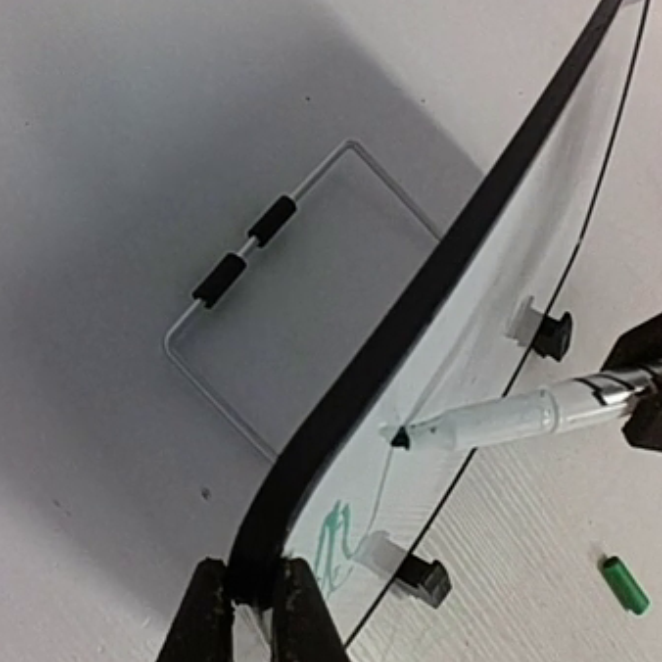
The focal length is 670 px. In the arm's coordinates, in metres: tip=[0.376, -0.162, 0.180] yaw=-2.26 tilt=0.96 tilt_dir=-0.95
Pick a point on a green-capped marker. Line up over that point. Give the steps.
Green-capped marker: pixel (617, 576)
Where the gripper would land: (112, 560)
Offset right in the image ~ 0.278 m
Offset up in the image ~ -0.026 m
Image right, in the arm's axes = (cos(yaw), sin(yaw)) = (cos(-2.26), sin(-2.26)) = (-0.636, -0.772)
Image up, in the arm's axes = (-sin(yaw), cos(yaw)) = (0.772, -0.636)
Move = offset right * image right + offset up * image up = 0.278 * (-0.636, -0.772) + (-0.026) * (0.772, -0.636) = (-0.197, -0.198) m
Goal = tip + move = (0.376, -0.162) + (-0.197, -0.198) = (0.179, -0.360) m
Length of the move = sqrt((-0.197)**2 + (-0.198)**2) = 0.279 m
Lined up before moving (within 0.02 m)? 0.279 >= 0.02, so no
